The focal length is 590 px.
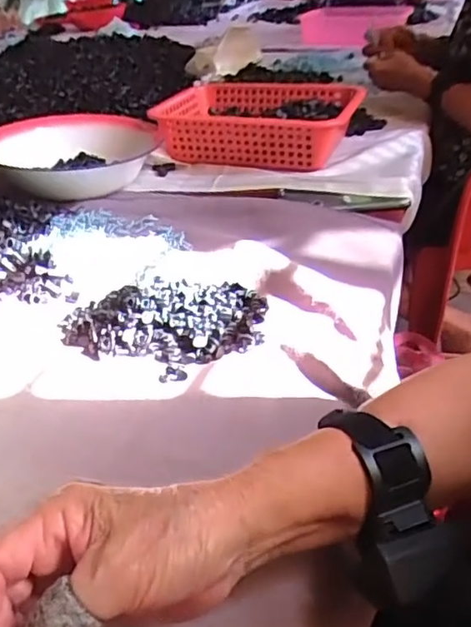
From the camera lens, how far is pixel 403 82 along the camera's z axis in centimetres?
125.9

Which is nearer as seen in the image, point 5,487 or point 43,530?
point 43,530

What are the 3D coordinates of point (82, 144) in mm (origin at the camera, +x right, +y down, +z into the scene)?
(-254, -280, 973)

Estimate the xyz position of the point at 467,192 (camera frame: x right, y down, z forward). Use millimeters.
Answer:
(397, -207, 1030)

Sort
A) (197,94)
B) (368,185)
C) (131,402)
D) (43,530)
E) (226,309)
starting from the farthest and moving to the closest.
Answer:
(197,94) → (368,185) → (226,309) → (131,402) → (43,530)

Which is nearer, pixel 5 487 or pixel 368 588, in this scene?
pixel 368 588

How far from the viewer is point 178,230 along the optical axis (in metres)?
0.736

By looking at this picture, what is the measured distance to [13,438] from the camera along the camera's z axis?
1.449 ft

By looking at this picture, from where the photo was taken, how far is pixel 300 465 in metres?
0.303

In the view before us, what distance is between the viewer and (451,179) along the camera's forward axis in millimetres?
1194

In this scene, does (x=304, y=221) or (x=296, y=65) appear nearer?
(x=304, y=221)

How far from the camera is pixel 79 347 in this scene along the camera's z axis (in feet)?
1.758

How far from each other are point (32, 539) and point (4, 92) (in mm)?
1214

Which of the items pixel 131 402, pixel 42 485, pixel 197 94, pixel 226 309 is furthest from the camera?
pixel 197 94

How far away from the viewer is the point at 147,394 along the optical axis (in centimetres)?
48.1

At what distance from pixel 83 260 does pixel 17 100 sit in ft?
2.431

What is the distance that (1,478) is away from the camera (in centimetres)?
40.9

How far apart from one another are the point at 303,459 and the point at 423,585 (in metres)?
0.083

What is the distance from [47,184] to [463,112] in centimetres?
74.1

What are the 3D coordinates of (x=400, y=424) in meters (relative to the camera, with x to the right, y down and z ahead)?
(0.092, 0.062, 0.336)

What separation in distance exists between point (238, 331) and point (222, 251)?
0.524 feet

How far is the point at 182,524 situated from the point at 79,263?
0.443 metres

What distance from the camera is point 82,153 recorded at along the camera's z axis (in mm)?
976
